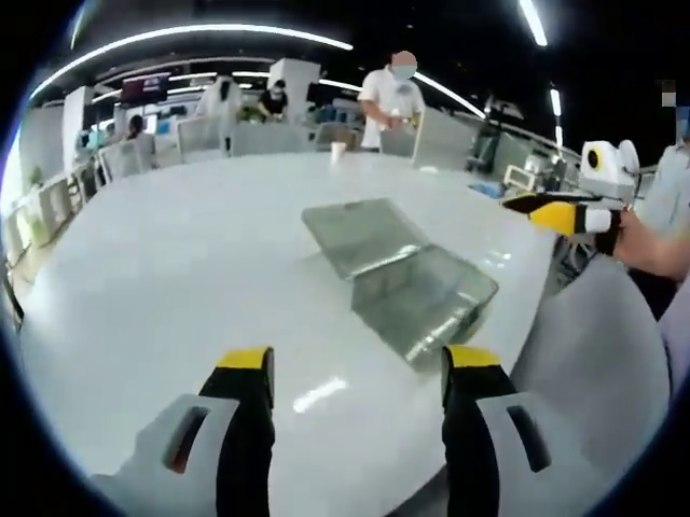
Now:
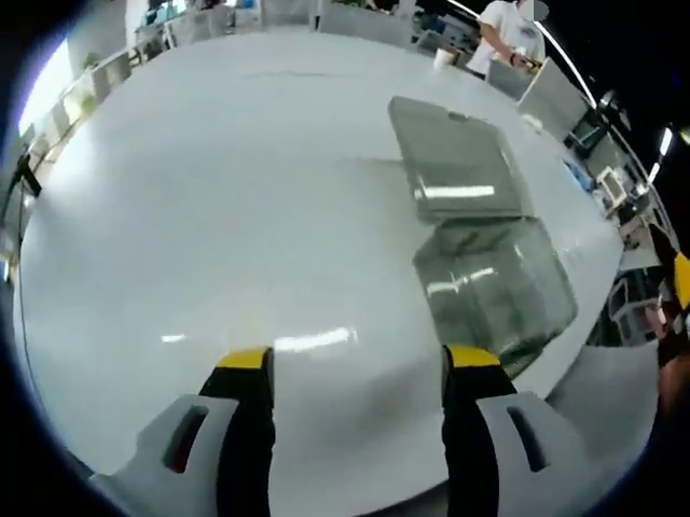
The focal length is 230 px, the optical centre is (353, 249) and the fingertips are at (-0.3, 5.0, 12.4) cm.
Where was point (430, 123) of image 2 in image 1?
[333, 219]
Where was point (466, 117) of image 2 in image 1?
[358, 202]
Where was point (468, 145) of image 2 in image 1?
[366, 221]
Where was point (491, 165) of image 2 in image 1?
[386, 228]
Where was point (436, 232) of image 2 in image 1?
[355, 288]
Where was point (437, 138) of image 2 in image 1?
[341, 227]
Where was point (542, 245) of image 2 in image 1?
[446, 258]
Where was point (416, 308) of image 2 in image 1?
[367, 337]
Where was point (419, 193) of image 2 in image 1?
[338, 268]
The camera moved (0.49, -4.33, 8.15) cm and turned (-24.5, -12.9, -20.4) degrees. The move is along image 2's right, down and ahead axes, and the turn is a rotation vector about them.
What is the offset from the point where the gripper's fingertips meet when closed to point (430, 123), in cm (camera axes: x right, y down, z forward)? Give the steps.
In image 1: (333, 219)
Lens distortion: too large to triangulate
Estimated depth ≈ 18.0 cm
Right of the camera ≈ 7.1 cm
Down from the camera ≈ -11.6 cm
From the fingertips = (right, down, depth) - fingertips = (7.1, -11.6, 18.0) - (-0.3, 5.0, 12.4) = (7.4, -16.6, 5.6) cm
Would closing now pinch that exact spot? no
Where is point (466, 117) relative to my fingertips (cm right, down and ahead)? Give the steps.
In image 1: (358, 202)
Lens distortion: too large to triangulate
Estimated depth ≈ 19.7 cm
Right of the camera ≈ 12.2 cm
Down from the camera ≈ -14.2 cm
From the fingertips = (right, down, depth) - fingertips = (12.2, -14.2, 19.7) - (-0.3, 5.0, 12.4) = (12.5, -19.2, 7.3) cm
Would closing now pinch that exact spot? no
